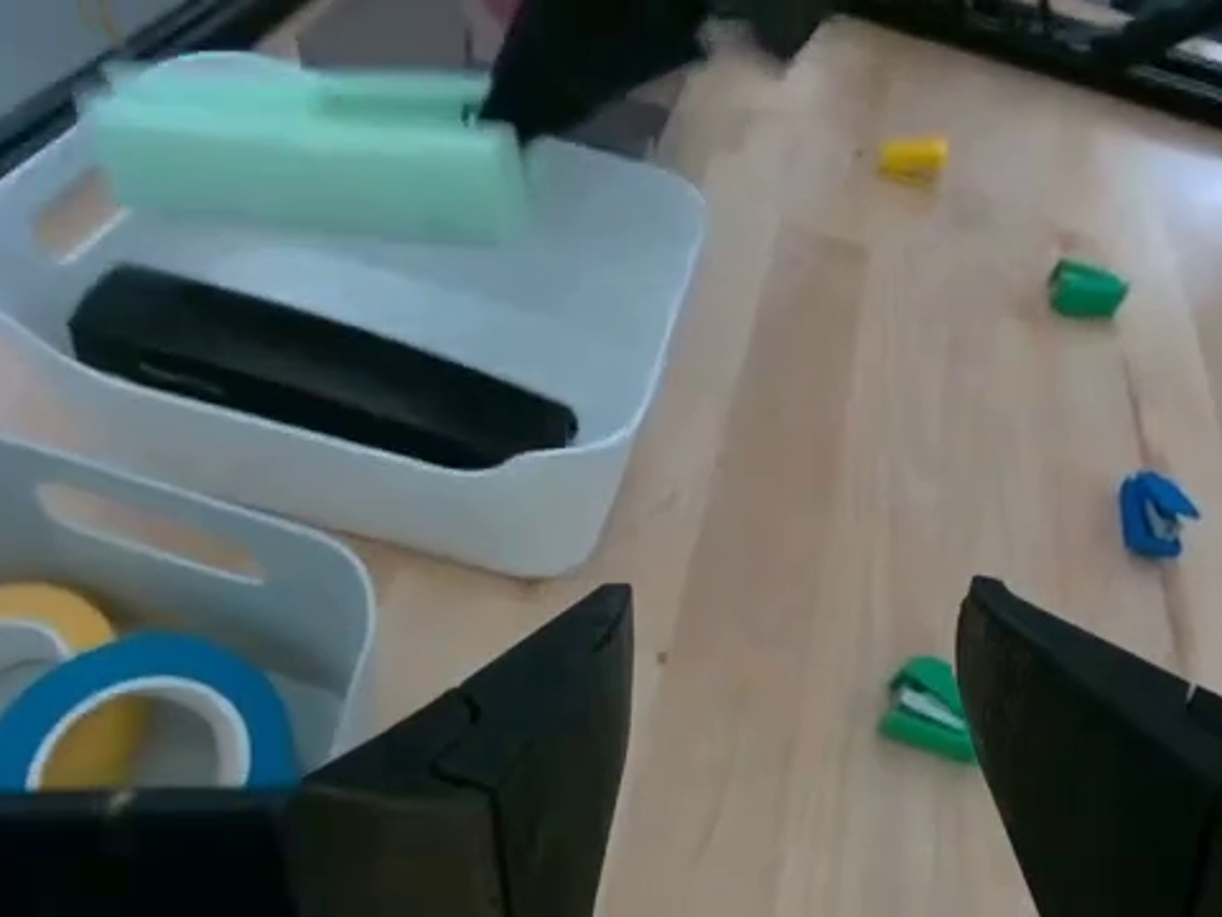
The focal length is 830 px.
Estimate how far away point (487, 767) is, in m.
0.06
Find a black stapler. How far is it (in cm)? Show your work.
Location: (301, 375)
Endpoints: (76, 307), (570, 442)
Size in the image = sqrt((570 - 76)**2 + (442 - 307)**2) = 512 px
Actual size ~ 14.5 cm
Depth = focal length * actual size / size in the image = 830 * 14.5 / 512 = 23.5 cm
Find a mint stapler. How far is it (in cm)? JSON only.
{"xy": [306, 154], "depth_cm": 23.3}
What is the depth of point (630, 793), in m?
0.24
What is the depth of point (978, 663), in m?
0.10
